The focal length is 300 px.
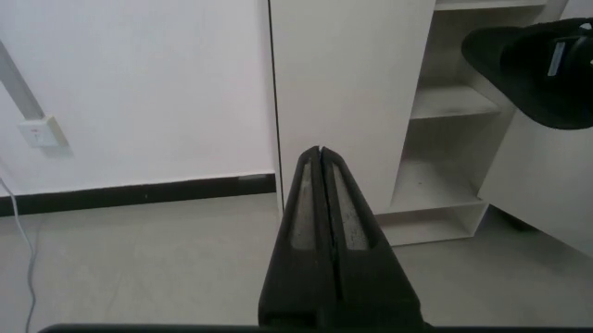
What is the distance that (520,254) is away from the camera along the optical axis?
2.378ft

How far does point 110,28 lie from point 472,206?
89.0cm

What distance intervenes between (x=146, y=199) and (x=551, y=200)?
0.92 meters

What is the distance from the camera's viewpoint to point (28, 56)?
613 mm

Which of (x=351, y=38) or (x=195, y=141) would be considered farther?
(x=195, y=141)

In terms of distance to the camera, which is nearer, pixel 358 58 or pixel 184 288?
pixel 358 58

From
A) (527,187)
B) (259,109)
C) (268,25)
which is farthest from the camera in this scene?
(259,109)

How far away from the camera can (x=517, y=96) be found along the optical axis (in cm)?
32.3

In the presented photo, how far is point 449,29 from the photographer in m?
0.67

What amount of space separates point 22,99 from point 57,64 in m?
0.12

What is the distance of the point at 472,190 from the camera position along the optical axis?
0.69 meters

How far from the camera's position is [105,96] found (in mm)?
671

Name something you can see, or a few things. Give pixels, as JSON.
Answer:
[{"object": "black slippers", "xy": [542, 68]}]

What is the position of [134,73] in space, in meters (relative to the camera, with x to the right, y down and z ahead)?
(-0.348, -0.207, 0.654)

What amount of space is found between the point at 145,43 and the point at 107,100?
160 mm

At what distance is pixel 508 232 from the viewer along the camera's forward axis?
765 mm

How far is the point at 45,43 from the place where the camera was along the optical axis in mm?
605

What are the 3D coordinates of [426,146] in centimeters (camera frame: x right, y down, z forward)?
(35.3, -5.9, 80.3)
